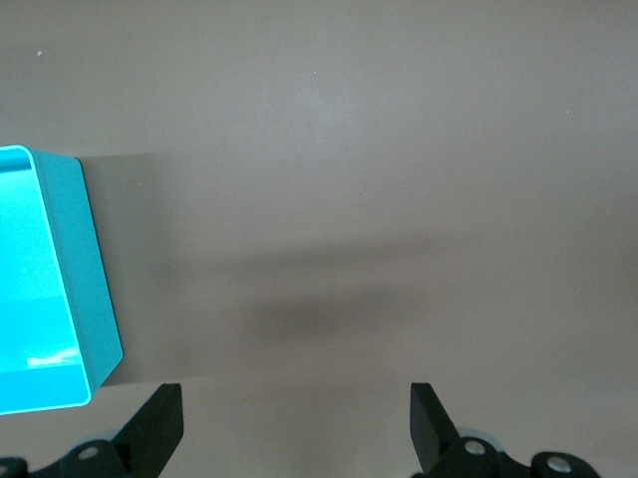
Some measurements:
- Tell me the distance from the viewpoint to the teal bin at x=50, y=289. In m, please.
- ~0.560 m
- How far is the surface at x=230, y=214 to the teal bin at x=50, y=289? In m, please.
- ~0.292 m
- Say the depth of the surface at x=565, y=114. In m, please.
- ~0.512 m
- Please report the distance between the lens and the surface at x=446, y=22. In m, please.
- ~0.490 m
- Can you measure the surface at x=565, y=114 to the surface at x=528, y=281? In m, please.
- ~0.234 m
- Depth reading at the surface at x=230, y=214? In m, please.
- ~0.538 m
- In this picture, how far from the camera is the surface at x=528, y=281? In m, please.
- ~0.557 m
